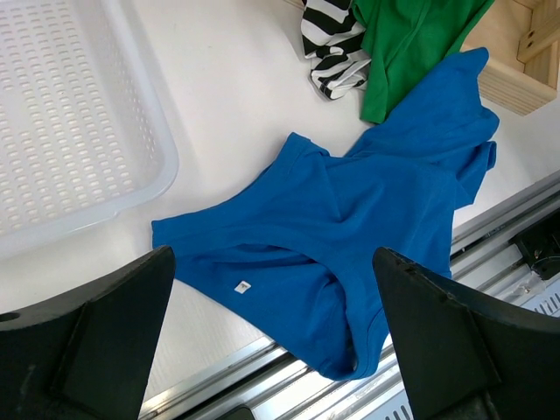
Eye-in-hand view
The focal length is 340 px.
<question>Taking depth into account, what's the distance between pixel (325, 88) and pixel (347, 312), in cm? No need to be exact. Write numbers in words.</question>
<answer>twenty-eight centimetres</answer>
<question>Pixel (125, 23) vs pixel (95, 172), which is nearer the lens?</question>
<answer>pixel (125, 23)</answer>
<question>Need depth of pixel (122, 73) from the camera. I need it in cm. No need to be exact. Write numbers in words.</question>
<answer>thirty-three centimetres</answer>
